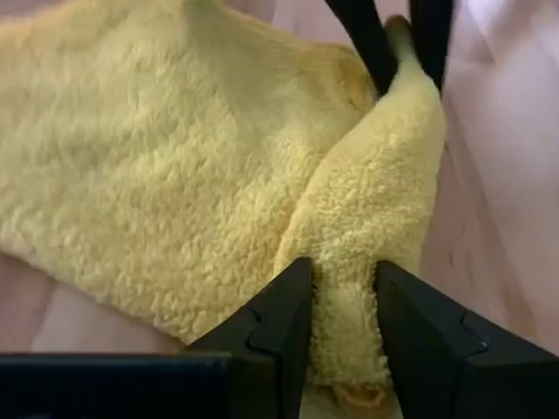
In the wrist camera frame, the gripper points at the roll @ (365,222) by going up.
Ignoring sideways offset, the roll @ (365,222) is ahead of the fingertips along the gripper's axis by 6 mm.
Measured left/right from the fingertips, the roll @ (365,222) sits 4 mm right.
